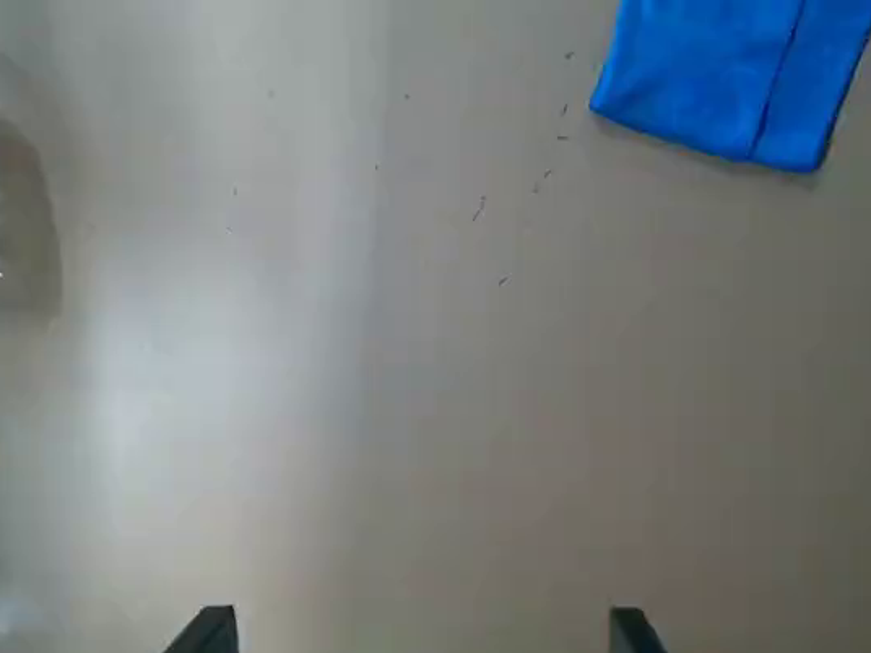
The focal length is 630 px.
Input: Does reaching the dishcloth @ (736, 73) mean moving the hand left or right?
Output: Right.
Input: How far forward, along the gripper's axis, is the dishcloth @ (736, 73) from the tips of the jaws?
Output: 0.315 m.
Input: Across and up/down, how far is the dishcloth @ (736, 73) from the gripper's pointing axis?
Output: Right 0.201 m, then up 0.245 m.
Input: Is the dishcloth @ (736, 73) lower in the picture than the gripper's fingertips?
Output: No.
